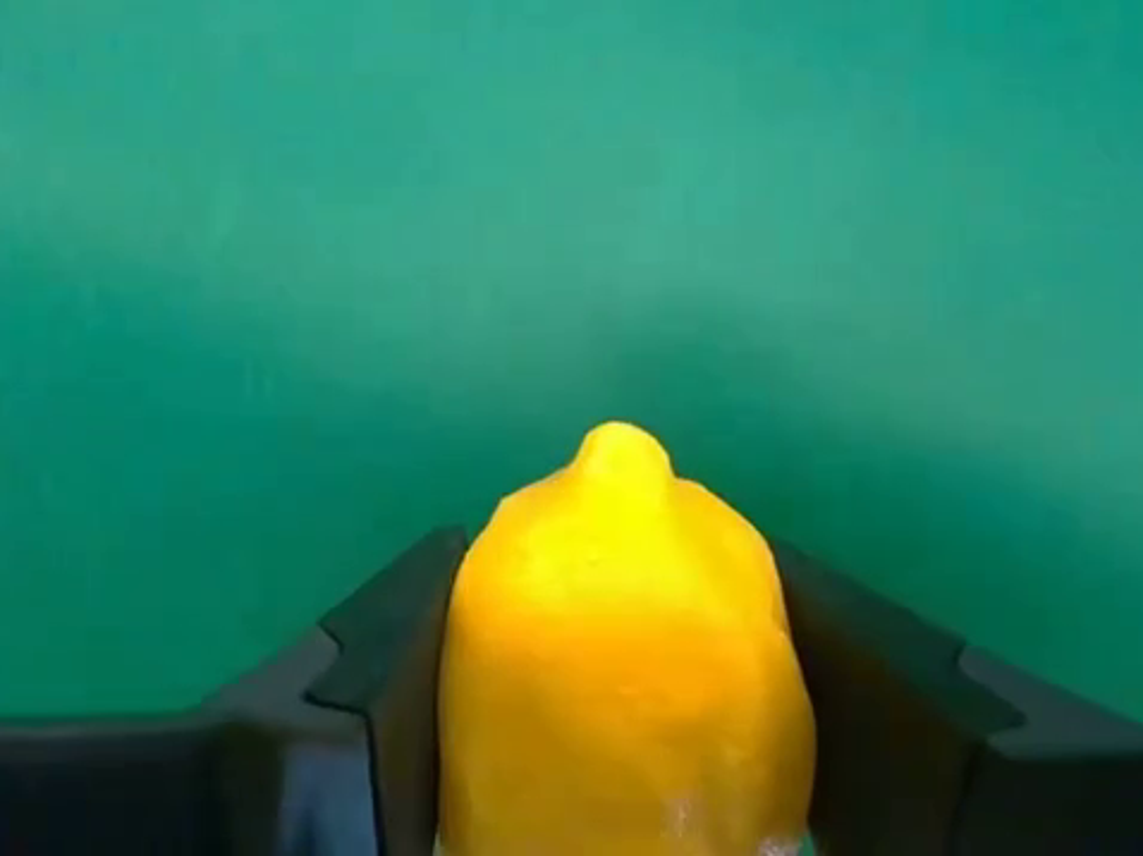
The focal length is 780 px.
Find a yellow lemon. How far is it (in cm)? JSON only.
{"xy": [627, 728], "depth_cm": 7.2}
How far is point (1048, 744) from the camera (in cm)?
5.5
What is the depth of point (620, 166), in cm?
14.0
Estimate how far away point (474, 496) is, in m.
0.149
